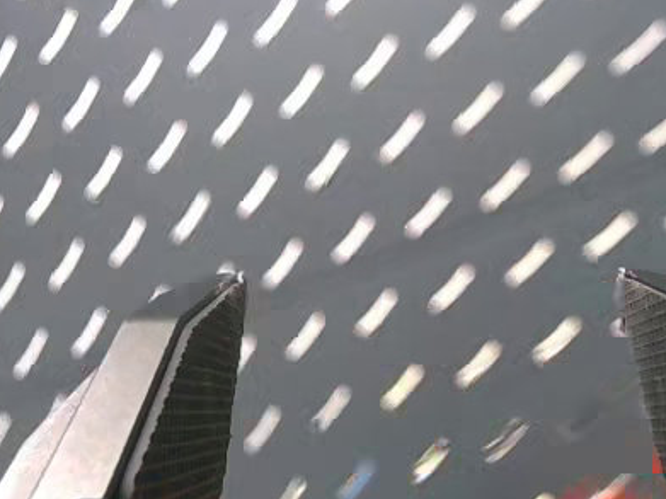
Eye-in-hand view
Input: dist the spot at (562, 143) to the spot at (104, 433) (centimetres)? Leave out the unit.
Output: 13.6
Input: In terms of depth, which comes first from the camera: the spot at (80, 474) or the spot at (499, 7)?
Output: spot at (80, 474)
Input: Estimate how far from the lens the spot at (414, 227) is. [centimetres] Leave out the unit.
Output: 17.6
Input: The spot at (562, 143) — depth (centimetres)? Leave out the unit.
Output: 16.6
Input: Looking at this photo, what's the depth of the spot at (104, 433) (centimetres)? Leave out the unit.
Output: 6.6
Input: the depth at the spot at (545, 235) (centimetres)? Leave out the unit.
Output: 16.7
